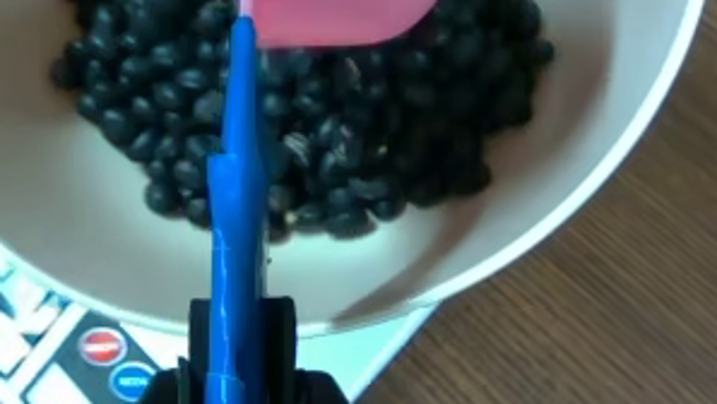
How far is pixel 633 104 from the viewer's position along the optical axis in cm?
13.8

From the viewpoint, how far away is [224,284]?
8.6 cm

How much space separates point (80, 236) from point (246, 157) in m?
0.088

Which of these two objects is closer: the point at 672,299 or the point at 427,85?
the point at 427,85

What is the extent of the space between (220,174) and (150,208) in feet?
0.357

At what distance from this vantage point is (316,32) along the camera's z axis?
129 millimetres

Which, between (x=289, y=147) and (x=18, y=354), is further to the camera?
(x=18, y=354)

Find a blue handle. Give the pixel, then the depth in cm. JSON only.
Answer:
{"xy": [236, 222], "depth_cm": 9.0}

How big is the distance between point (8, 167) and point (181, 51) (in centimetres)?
5.1

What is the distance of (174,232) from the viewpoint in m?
0.193

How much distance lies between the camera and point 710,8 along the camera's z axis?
0.236 metres

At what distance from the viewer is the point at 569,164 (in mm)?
153

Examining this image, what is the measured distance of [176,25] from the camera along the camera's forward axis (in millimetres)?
191

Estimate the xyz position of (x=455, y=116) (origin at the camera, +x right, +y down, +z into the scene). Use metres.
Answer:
(0.022, -0.021, 0.189)

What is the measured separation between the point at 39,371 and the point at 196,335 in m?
0.166

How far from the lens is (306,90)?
7.41 inches

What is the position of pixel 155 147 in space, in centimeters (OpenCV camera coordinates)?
(-5.3, -1.4, 19.6)

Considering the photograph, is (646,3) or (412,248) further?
(412,248)
